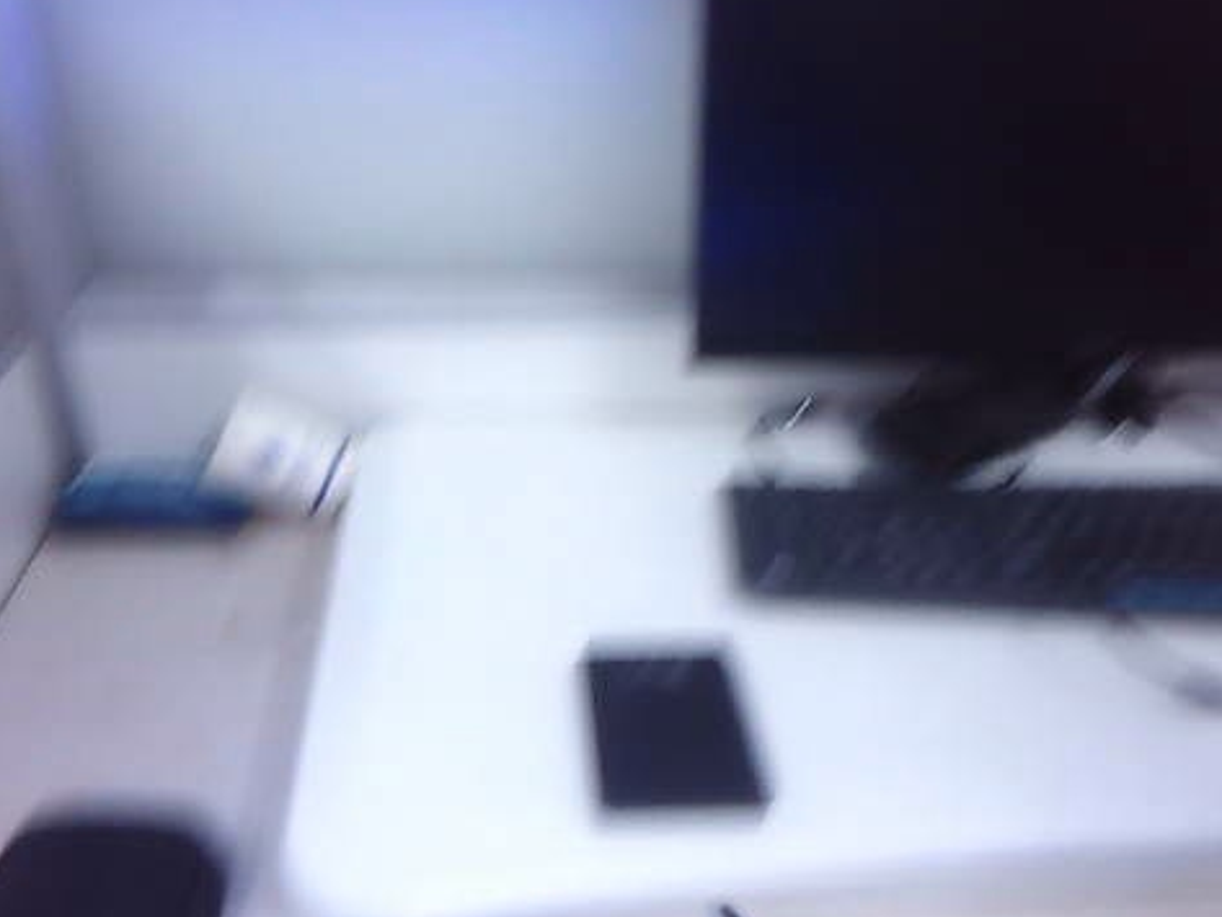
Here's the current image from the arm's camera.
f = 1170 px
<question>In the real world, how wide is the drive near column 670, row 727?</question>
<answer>3.1in</answer>
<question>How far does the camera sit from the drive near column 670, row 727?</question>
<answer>22.7in</answer>
